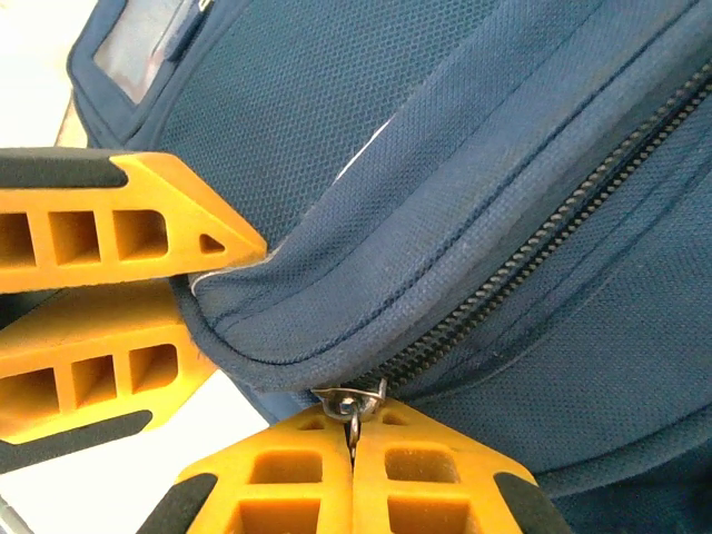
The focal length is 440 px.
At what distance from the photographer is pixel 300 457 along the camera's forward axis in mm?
72

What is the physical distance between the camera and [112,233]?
0.08 metres

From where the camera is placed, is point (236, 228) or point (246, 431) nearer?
point (236, 228)

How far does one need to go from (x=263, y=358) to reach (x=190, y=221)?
3.0 cm

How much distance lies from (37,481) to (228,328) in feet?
1.12

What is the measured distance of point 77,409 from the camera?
0.279 feet

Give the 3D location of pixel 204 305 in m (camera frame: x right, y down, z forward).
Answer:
(-0.032, 0.008, 0.091)

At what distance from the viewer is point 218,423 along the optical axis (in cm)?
25.0

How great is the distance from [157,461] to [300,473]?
0.24 meters

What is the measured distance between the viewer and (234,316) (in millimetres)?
91

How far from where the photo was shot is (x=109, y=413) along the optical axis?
0.290ft

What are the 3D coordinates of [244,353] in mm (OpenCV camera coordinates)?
(-23, 18, 88)

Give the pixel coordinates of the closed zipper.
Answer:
(523, 267)

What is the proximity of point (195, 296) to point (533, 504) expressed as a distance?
0.236 ft

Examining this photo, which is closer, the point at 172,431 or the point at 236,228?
the point at 236,228

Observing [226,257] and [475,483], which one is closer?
[475,483]

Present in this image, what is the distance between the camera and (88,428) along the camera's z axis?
0.286 feet

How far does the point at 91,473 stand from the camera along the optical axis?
292mm
